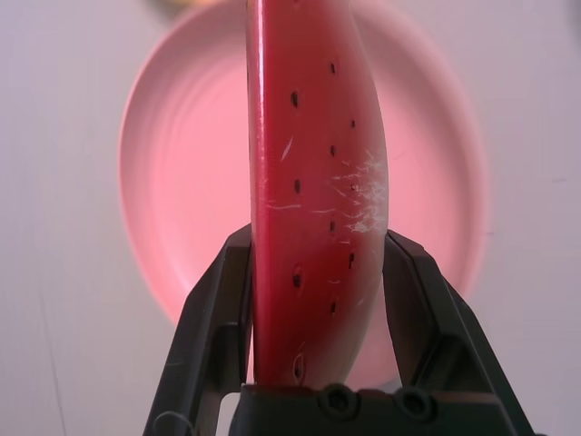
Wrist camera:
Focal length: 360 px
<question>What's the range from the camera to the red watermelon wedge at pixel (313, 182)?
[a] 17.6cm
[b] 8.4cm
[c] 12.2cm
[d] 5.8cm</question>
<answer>b</answer>
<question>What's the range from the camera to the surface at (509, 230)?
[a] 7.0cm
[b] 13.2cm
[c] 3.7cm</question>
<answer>b</answer>
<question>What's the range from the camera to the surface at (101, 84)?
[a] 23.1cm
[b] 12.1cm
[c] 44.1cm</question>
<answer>a</answer>
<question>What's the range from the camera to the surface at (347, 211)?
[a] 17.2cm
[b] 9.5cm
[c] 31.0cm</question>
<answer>b</answer>
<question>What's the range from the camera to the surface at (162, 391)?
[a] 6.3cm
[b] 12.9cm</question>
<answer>a</answer>
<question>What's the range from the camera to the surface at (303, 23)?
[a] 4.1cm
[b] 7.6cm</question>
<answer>b</answer>
